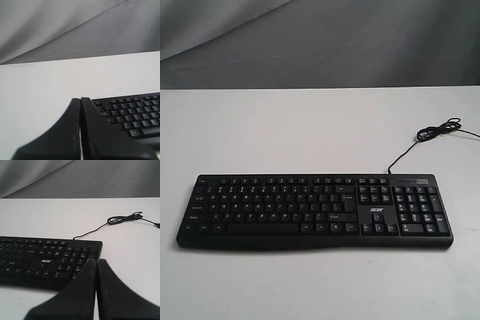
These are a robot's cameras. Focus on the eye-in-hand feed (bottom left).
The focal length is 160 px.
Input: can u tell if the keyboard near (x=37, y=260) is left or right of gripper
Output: left
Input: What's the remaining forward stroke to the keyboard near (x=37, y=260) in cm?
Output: 22.8
